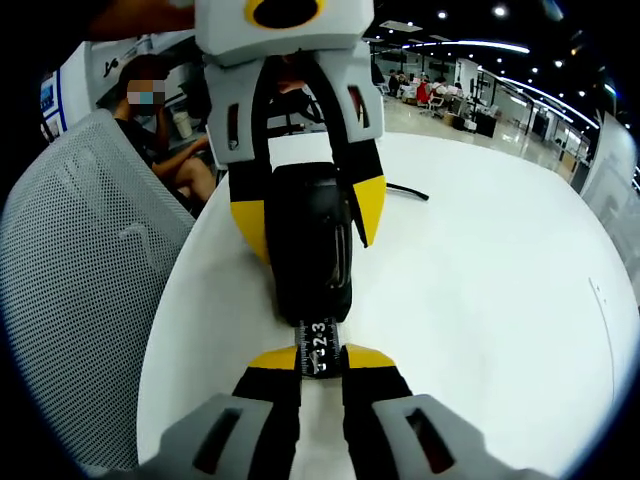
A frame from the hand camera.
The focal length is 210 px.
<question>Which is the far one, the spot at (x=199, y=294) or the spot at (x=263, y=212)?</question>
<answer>The spot at (x=199, y=294).</answer>
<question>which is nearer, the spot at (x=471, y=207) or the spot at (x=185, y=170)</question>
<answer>The spot at (x=471, y=207).</answer>
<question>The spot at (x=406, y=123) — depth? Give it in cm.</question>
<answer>289.2 centimeters.</answer>
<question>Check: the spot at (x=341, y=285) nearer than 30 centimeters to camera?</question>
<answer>Yes.</answer>
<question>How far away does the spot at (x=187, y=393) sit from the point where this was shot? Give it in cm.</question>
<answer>9.8 centimeters.</answer>
